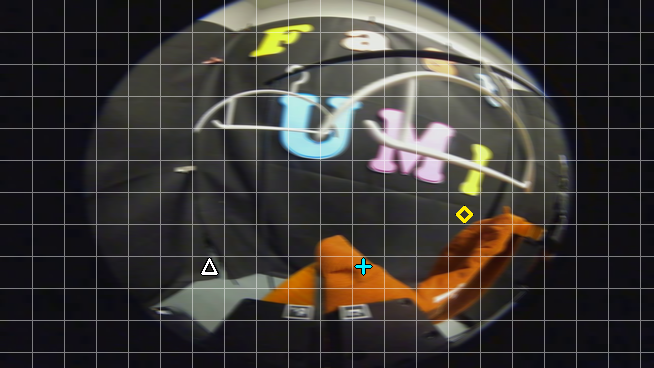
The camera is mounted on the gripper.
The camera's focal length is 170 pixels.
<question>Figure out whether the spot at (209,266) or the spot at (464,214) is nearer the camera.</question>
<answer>spot at (464,214)</answer>
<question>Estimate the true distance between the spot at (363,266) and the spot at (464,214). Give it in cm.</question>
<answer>83.9</answer>
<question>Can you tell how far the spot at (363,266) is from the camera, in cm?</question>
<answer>10.3</answer>
